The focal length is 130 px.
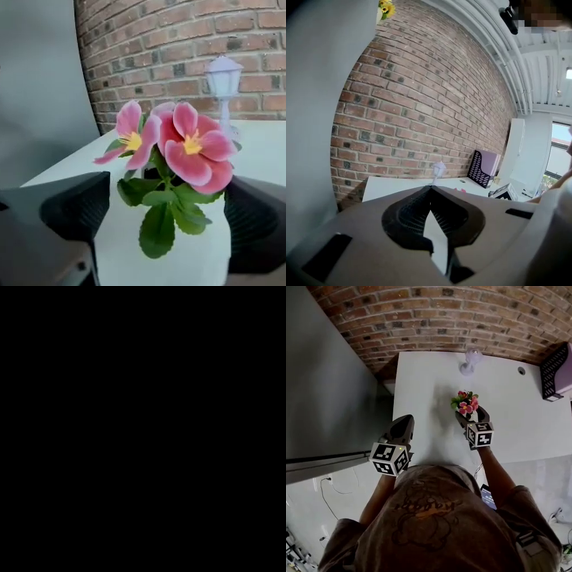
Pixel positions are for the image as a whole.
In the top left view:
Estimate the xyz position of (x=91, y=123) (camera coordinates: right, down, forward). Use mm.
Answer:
(-252, -90, 634)

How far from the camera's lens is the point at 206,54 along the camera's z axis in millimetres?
292

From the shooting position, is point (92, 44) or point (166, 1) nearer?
point (166, 1)

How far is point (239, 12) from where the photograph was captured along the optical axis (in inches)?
6.83

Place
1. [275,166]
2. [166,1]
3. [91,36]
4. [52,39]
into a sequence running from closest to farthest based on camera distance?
[275,166] < [166,1] < [52,39] < [91,36]

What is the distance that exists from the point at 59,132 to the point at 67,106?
0.369 ft

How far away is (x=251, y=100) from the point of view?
11.27 inches

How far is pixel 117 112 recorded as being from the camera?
62.6 cm

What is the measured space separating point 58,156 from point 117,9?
63.0 cm

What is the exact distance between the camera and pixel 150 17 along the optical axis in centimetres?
31.2

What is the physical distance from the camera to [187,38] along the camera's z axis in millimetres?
294

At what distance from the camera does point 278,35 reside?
0.149 m

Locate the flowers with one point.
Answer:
[180,142]

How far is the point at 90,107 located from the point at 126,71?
0.252 meters

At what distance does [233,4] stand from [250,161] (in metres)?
0.399

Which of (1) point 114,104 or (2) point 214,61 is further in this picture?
(1) point 114,104

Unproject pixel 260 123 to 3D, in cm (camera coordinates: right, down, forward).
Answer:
(33.3, -4.1, 28.7)

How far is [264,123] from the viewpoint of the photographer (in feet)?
0.920
